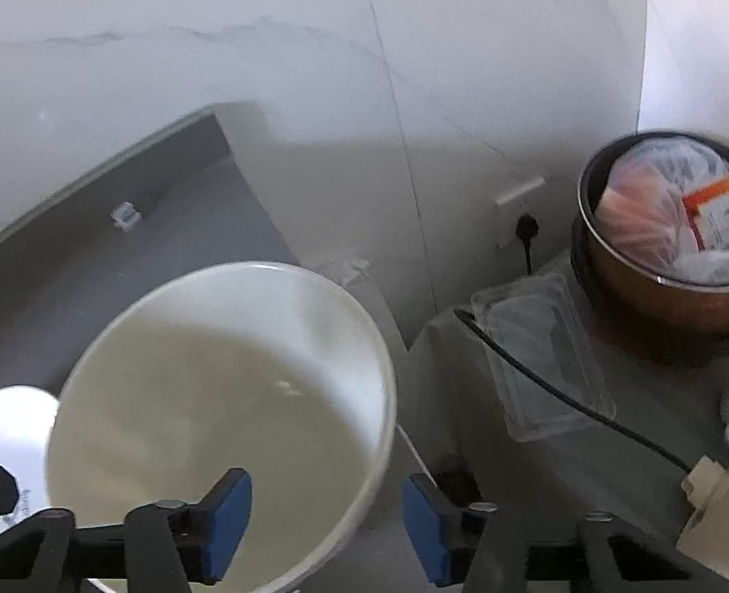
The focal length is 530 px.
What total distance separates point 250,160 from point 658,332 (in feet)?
1.37

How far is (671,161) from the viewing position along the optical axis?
0.48 m

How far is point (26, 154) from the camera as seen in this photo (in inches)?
14.01

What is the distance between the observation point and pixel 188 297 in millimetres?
202

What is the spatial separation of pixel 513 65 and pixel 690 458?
444mm

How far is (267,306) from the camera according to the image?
197 mm

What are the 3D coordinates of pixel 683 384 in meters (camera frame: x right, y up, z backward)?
(0.324, -0.078, -0.455)

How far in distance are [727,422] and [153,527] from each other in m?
0.52

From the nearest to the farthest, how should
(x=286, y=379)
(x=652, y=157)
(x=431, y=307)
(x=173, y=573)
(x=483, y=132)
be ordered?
(x=173, y=573)
(x=286, y=379)
(x=652, y=157)
(x=483, y=132)
(x=431, y=307)

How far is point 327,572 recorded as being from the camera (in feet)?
0.69

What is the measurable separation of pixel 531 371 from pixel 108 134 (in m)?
0.43

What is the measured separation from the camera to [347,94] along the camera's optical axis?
471 millimetres

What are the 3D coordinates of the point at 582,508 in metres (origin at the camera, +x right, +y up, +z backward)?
(0.202, -0.186, -0.420)

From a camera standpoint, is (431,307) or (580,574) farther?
(431,307)

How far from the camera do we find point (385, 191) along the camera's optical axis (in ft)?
1.86

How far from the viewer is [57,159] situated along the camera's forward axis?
0.37m

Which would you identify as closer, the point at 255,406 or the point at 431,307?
the point at 255,406

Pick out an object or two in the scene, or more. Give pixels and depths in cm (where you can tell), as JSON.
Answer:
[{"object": "clear plastic box", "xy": [547, 361]}, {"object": "black cable", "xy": [597, 416]}, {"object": "bowl", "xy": [227, 411], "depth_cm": 20.3}]
